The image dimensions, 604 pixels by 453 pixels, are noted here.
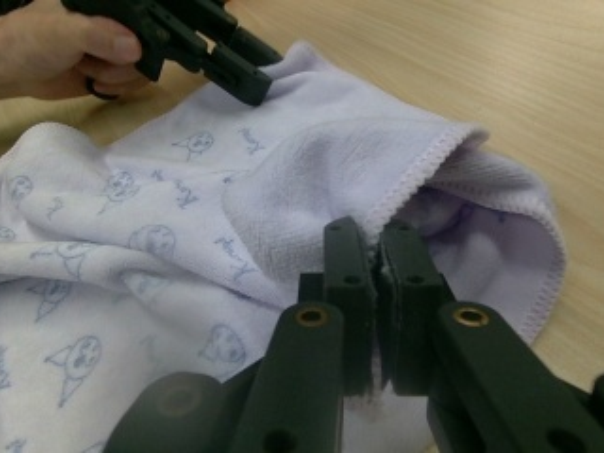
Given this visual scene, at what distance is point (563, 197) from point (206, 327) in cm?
15.8

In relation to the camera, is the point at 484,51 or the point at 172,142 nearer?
the point at 484,51

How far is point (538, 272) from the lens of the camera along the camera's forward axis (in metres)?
0.129

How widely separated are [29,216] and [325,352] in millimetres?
221

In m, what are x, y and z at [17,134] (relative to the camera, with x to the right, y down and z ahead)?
(-0.238, -0.077, 0.359)

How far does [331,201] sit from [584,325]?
0.097 m

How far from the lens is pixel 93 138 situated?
1.042 feet

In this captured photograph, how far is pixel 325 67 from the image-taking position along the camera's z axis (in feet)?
0.896

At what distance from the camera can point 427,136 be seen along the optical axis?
0.121 m

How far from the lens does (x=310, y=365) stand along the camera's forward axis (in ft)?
0.192

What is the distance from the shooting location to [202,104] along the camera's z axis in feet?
0.940

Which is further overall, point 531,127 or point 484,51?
point 484,51

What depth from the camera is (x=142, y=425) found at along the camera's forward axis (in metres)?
0.053

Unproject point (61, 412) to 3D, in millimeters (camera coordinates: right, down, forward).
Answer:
(-95, 74, 168)

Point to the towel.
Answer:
(167, 236)

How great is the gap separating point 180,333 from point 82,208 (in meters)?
0.092

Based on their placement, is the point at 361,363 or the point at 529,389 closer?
the point at 529,389

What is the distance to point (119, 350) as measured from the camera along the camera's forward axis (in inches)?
6.91
